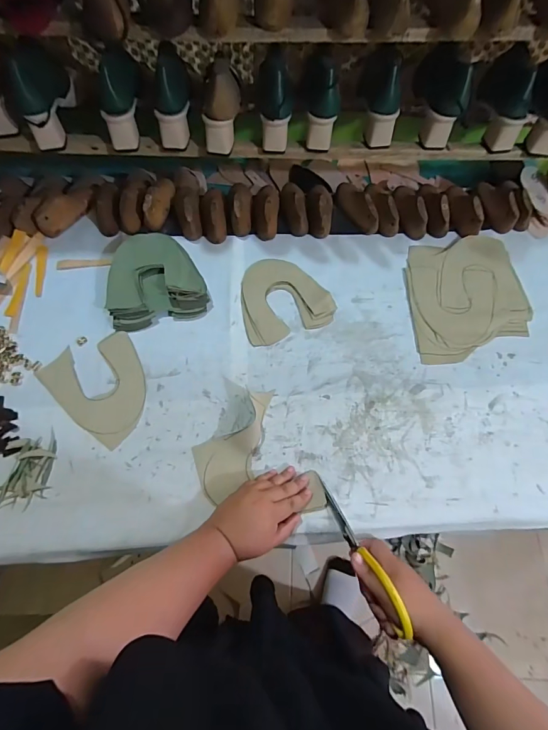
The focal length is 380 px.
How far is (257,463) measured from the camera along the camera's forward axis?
58.3 cm

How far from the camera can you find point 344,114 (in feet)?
3.170

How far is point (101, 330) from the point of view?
0.680 meters

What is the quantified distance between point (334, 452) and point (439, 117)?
0.647 metres

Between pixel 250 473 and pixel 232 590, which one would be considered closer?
pixel 250 473

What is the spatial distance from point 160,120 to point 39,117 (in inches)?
8.10

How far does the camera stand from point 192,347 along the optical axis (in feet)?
2.189

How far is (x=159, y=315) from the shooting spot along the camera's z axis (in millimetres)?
685

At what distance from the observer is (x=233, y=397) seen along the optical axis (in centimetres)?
63.0

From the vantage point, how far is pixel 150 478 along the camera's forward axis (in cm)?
56.7

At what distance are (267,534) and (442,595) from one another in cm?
102.7

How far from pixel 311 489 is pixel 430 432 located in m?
0.216

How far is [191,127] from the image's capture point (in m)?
0.722

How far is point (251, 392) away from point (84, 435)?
0.892 ft

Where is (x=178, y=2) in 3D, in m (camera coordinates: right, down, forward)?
(-0.132, -0.500, 0.520)

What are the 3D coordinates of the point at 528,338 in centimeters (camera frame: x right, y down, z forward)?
(46.1, -4.8, 68.3)

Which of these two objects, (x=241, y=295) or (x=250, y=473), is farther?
(x=241, y=295)

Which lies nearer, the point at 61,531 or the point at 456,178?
the point at 61,531

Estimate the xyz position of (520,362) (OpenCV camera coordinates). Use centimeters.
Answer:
(43.5, -0.4, 66.4)

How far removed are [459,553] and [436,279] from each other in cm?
96.5

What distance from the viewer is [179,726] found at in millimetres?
280

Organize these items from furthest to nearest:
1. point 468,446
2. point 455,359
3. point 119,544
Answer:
1. point 455,359
2. point 468,446
3. point 119,544

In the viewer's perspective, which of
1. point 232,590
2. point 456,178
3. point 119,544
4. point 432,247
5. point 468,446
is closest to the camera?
point 119,544
